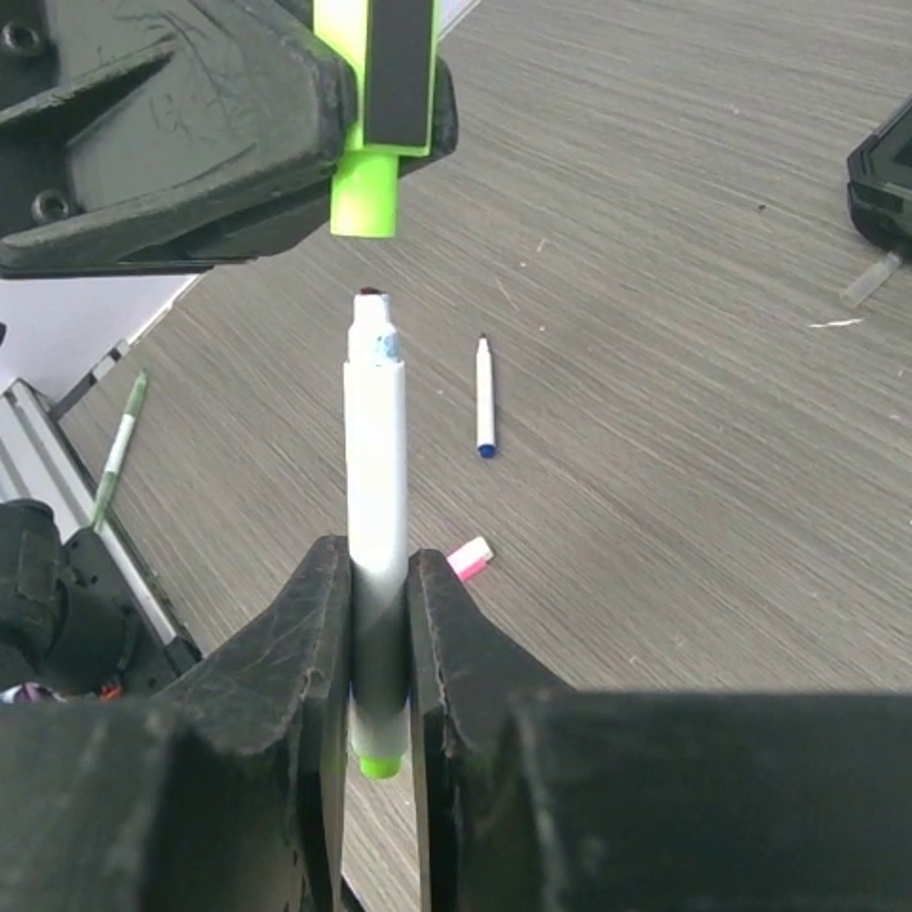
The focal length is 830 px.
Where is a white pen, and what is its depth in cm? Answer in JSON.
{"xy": [375, 371], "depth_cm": 11.9}
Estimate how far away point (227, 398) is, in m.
0.597
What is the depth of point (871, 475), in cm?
37.8
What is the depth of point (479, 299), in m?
0.532
